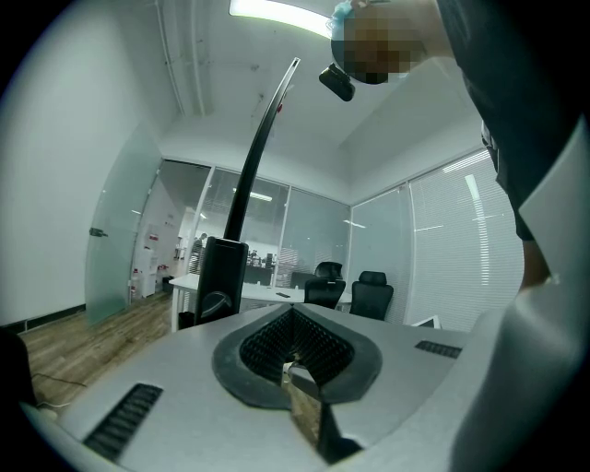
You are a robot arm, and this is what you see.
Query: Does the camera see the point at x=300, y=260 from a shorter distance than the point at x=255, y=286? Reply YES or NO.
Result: NO.
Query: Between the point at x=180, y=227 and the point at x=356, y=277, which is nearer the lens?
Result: point at x=180, y=227
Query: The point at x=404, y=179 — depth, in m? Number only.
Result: 1.52
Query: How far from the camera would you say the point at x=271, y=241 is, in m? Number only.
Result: 2.07
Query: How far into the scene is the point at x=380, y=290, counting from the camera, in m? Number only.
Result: 1.53
